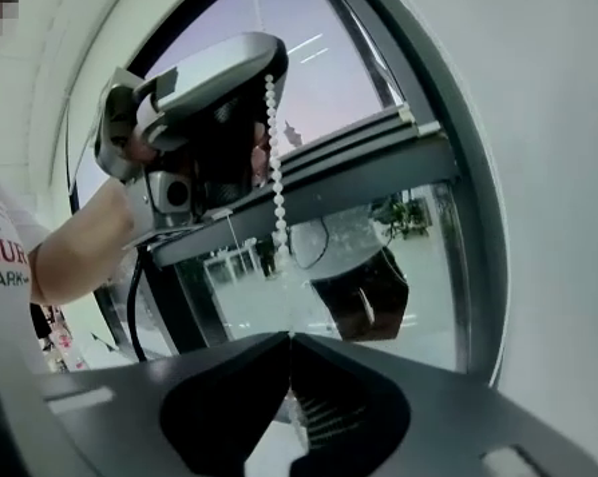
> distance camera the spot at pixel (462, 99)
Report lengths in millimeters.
193
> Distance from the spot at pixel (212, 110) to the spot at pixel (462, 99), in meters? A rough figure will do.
0.30
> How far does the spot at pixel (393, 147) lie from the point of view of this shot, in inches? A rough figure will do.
11
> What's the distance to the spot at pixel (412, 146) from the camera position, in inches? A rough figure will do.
11
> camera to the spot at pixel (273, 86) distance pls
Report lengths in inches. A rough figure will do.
4
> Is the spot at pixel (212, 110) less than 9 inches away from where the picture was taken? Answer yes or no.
yes
